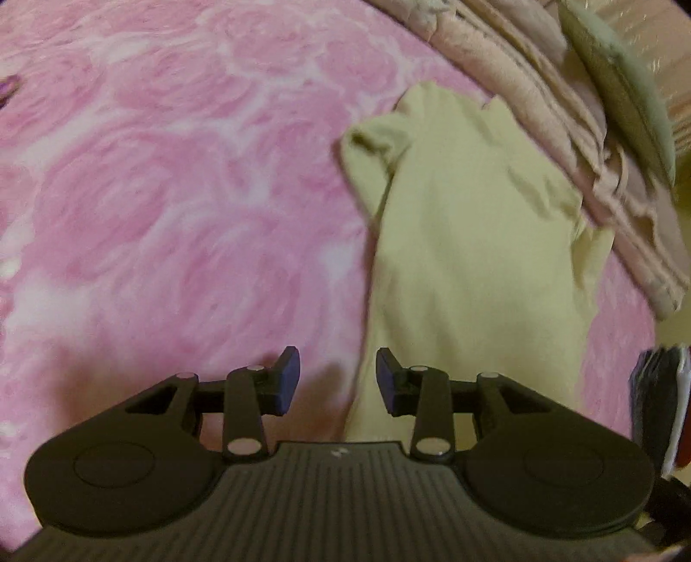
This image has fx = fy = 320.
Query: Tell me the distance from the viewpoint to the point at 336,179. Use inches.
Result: 9.8 in
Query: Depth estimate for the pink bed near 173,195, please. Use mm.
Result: 184 mm
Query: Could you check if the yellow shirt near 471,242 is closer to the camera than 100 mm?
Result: no
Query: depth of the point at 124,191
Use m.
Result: 0.168 m
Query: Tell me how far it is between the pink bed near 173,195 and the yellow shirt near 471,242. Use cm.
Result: 26.1 cm
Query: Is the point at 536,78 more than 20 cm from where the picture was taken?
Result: yes
